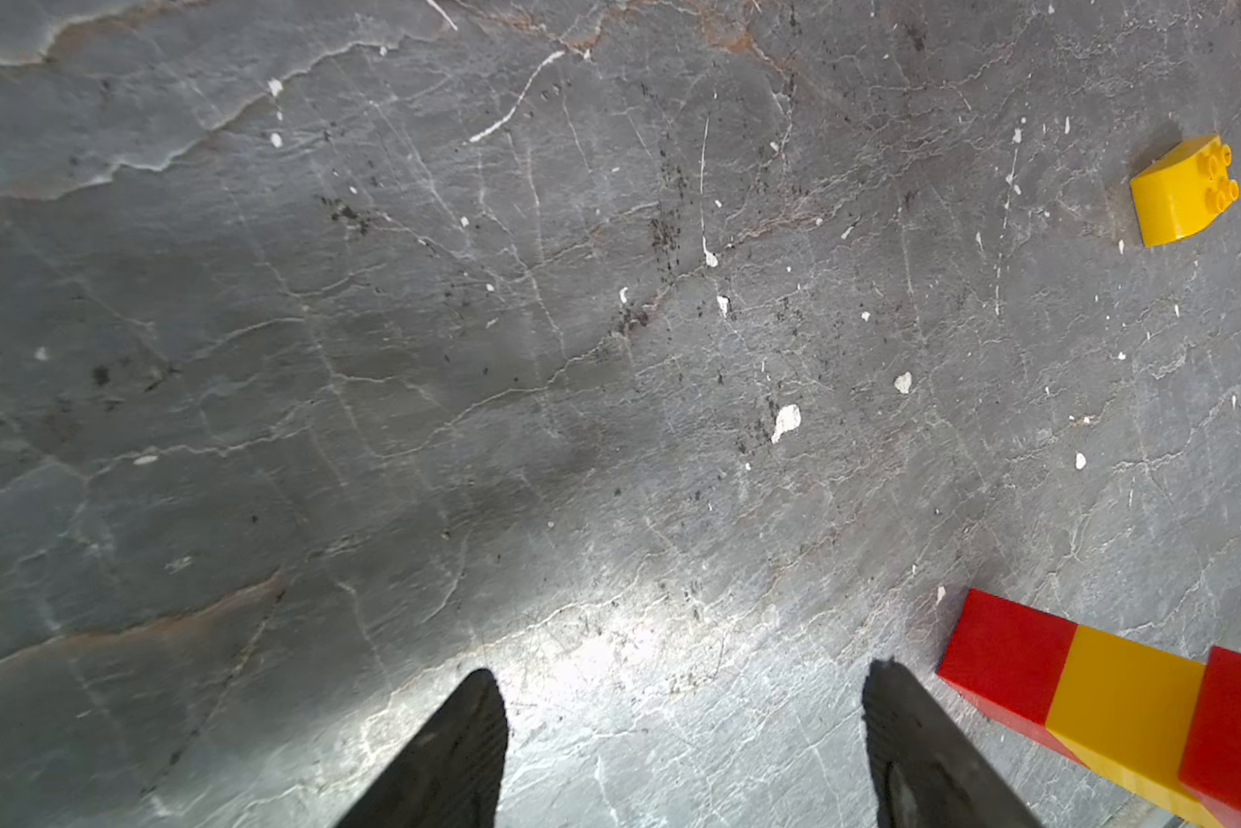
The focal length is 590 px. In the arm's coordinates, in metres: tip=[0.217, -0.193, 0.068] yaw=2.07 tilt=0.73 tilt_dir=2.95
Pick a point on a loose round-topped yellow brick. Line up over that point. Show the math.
Loose round-topped yellow brick: pixel (1179, 190)
Going straight down, the gripper lands at: (574, 614)
Error right in the image ≈ 0.275 m
Error up in the image ≈ 0.138 m
Image right, in the arm's axes = (cos(yaw), sin(yaw)) = (cos(2.07), sin(2.07)) = (-0.479, 0.878)
Image up, in the arm's axes = (-sin(yaw), cos(yaw)) = (-0.878, -0.479)
Move = error right * image right + error up * image up = 0.275 * (-0.479, 0.878) + 0.138 * (-0.878, -0.479) = (-0.253, 0.175) m
Target = tip + move = (0.217, -0.193) + (-0.253, 0.175) = (-0.036, -0.018) m
Length of the move = sqrt((-0.253)^2 + 0.175^2) = 0.308 m
Lined up already (within 0.02 m)? 0.308 >= 0.02, so no
